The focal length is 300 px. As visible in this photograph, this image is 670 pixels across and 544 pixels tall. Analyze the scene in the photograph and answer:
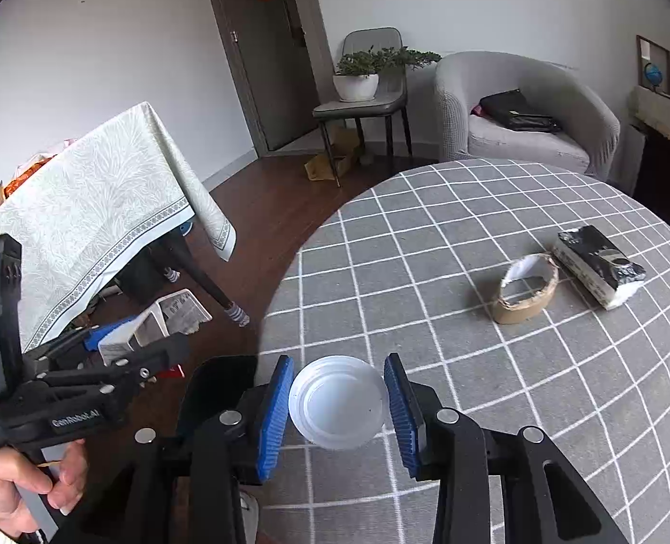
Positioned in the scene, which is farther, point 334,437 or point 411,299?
point 411,299

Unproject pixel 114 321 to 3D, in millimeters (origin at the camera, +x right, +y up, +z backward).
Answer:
(-1058, -222, -1100)

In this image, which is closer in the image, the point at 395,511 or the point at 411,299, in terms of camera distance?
the point at 395,511

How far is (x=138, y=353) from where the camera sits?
0.134 meters

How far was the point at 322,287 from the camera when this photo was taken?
217 mm

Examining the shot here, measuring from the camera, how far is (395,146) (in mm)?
1675

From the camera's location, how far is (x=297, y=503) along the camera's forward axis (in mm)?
108

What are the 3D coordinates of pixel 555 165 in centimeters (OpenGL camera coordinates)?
(76.6, 38.3, -76.1)

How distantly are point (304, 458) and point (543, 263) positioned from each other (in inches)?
7.76

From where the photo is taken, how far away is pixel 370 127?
1655 millimetres

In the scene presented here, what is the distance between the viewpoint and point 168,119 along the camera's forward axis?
1524 millimetres

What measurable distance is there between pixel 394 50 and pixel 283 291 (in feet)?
4.997

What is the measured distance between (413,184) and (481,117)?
107.2 cm

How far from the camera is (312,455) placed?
12.7cm

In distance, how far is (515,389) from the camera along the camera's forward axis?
0.128 m

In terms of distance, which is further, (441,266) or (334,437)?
(441,266)

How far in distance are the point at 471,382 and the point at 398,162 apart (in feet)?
5.503
